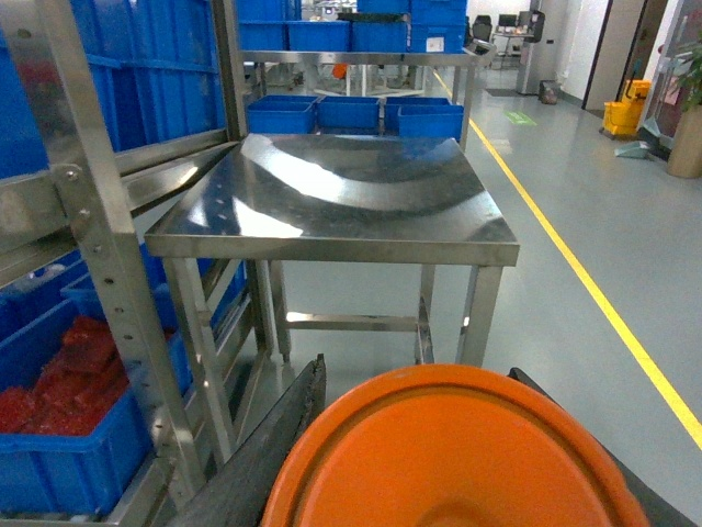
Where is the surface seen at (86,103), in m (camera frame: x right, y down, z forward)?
(-0.306, -0.191, 0.492)

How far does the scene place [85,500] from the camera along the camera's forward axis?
2.298ft

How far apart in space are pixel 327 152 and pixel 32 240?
0.663 m

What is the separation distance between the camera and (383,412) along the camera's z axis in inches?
2.66

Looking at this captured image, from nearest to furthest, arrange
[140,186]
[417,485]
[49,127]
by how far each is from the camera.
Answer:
[417,485]
[49,127]
[140,186]

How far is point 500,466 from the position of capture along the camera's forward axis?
0.063 meters

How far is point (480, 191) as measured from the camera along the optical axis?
81.7 centimetres

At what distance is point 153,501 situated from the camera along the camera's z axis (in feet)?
2.598

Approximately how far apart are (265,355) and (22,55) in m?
1.157

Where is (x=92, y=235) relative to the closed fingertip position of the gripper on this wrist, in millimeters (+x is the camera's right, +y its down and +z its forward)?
(-343, -71, 450)

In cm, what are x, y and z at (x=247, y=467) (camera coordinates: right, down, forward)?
(-1.6, 2.8, 6.5)

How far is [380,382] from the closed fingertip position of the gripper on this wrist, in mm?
32

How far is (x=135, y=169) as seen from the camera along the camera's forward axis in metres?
0.716

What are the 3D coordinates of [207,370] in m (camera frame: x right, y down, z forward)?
(-0.272, 0.174, 0.792)

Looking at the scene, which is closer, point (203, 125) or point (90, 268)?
point (90, 268)

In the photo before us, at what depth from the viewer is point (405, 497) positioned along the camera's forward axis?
6.3cm

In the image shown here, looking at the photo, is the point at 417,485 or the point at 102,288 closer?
the point at 417,485

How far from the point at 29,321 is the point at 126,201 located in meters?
0.782

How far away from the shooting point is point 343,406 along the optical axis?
6.8 centimetres

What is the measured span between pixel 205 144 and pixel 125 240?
1.561 ft

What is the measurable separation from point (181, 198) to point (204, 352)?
273mm

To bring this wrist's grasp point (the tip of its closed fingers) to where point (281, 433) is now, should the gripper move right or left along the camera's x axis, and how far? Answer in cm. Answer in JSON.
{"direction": "left", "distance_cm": 2.1}

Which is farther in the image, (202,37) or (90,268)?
(202,37)

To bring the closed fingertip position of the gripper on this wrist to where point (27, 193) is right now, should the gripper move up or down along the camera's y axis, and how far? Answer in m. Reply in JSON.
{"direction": "up", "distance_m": 0.110}

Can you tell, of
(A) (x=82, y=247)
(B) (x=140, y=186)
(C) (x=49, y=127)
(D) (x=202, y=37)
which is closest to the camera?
(C) (x=49, y=127)

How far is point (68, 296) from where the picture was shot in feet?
3.570

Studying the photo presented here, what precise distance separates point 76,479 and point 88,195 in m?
0.458
